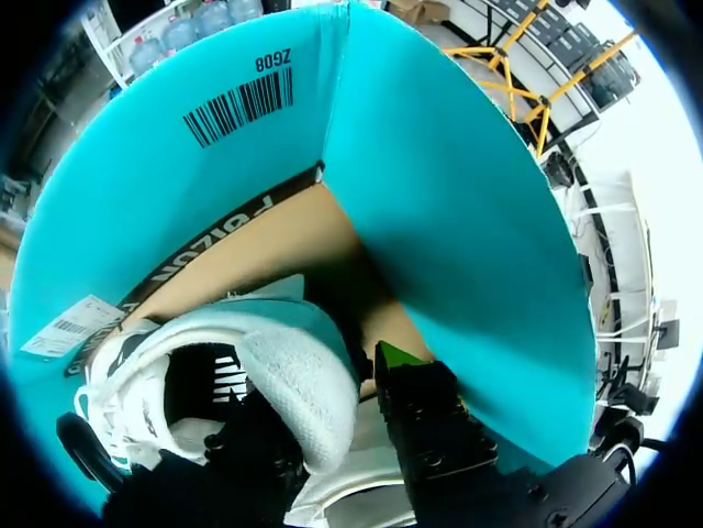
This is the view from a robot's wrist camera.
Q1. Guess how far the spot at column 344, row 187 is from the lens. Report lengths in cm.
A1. 15.0 cm

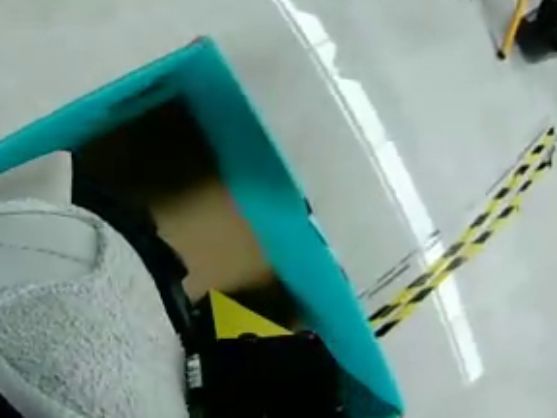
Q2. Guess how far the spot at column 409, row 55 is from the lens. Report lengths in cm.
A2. 133.9 cm

